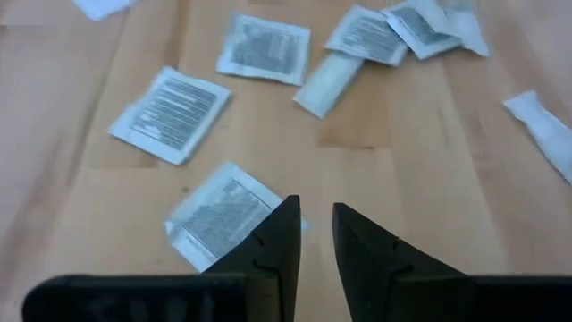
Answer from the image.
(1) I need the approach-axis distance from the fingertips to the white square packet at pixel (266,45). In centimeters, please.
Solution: Roughly 11.2 cm.
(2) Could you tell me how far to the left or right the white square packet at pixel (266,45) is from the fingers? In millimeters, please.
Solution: 25 mm to the left.
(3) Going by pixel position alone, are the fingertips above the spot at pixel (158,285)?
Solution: Yes.
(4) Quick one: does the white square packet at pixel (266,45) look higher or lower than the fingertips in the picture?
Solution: Higher.
